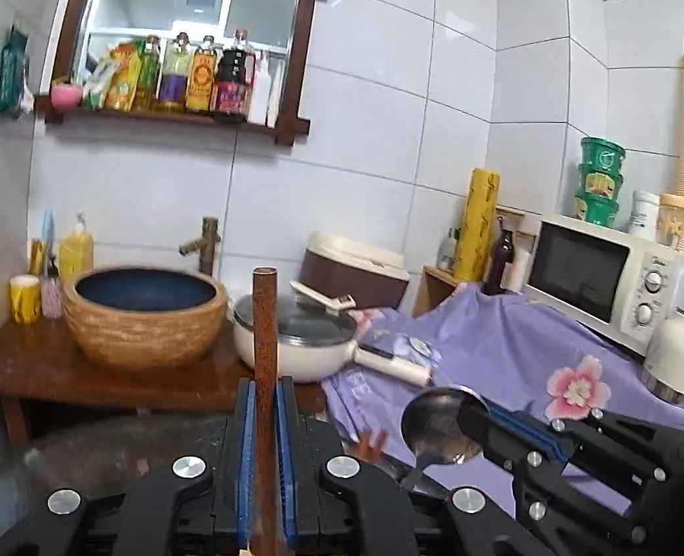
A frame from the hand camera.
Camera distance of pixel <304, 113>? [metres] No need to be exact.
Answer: 1.13 m
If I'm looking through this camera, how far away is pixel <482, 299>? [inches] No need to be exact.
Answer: 45 in
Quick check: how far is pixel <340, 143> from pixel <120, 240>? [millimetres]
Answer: 717 mm
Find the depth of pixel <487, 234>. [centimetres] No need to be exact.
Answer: 125 cm
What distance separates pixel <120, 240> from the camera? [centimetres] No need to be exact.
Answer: 103 cm
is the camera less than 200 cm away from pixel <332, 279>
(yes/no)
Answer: Yes
